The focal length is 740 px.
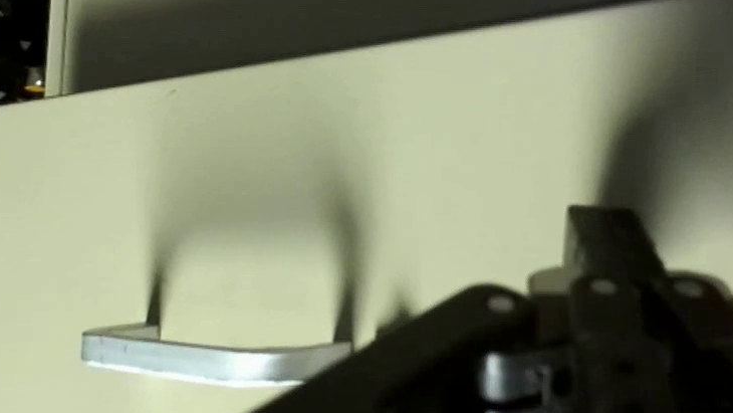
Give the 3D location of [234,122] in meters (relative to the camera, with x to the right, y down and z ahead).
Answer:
(-0.049, -0.032, 0.287)

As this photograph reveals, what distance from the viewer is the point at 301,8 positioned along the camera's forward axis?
307 millimetres

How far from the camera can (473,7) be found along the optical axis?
25.3 cm

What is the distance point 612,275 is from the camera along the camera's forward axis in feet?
0.422

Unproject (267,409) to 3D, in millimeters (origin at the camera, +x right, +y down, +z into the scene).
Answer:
(-12, 26, 98)

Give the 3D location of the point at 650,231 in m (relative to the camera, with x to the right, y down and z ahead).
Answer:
(0.075, 0.007, 0.187)

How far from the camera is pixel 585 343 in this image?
101mm

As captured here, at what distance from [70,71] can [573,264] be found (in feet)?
1.111

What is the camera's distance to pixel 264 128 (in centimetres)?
27.7

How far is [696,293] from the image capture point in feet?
0.394

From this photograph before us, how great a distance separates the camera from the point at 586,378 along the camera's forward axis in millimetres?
93

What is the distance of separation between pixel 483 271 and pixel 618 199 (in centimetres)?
4.6

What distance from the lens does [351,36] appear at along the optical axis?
289 mm

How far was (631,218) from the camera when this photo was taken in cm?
15.3
